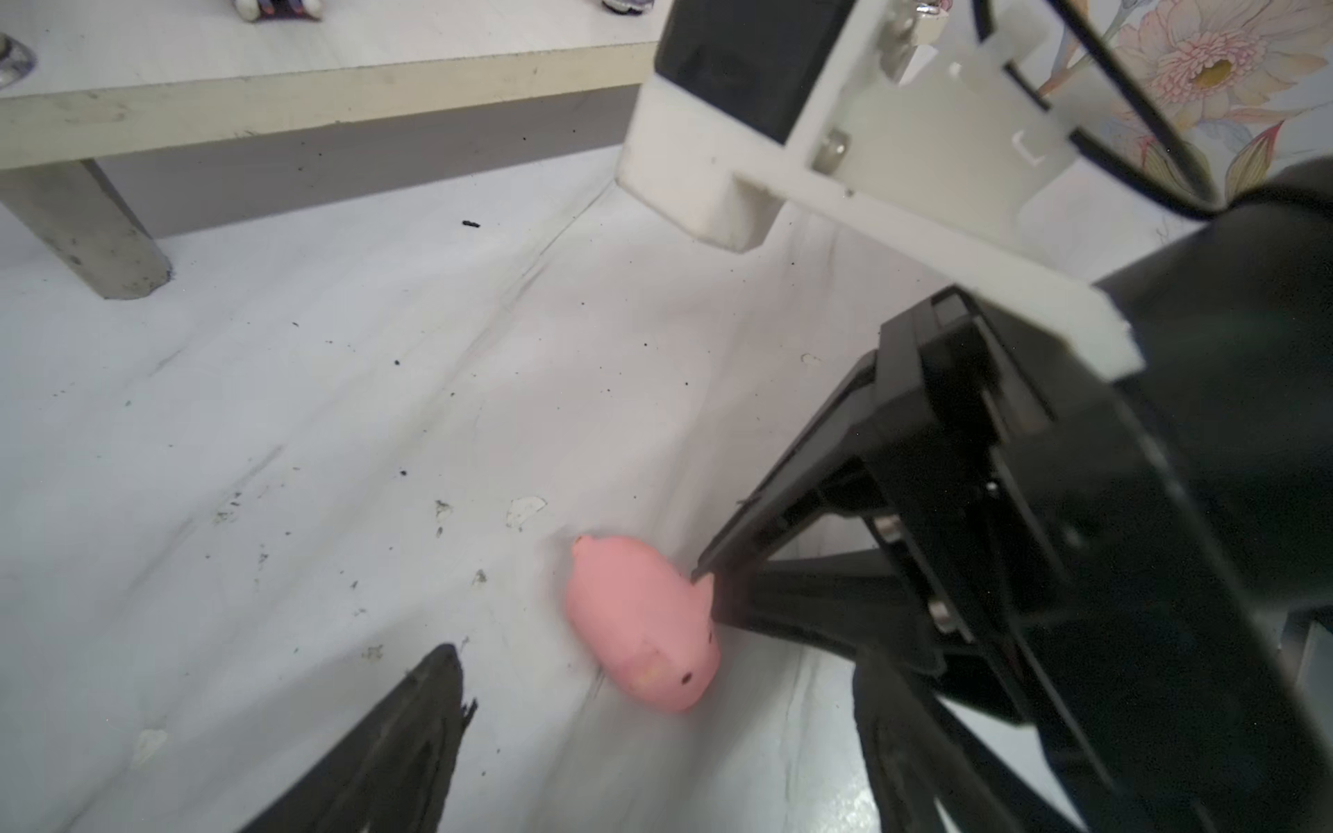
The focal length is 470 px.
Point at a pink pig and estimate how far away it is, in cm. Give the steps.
Location: (636, 611)
Edges: (567, 586), (720, 658)
Size in the image = sqrt((720 - 567)^2 + (658 - 586)^2) = 169 px
Real size ≈ 4.4 cm
Depth = focal length * real size / size in the image = 470 * 4.4 / 169 = 12.2 cm
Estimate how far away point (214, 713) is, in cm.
11.1
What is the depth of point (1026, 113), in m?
0.079
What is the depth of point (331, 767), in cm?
6.5
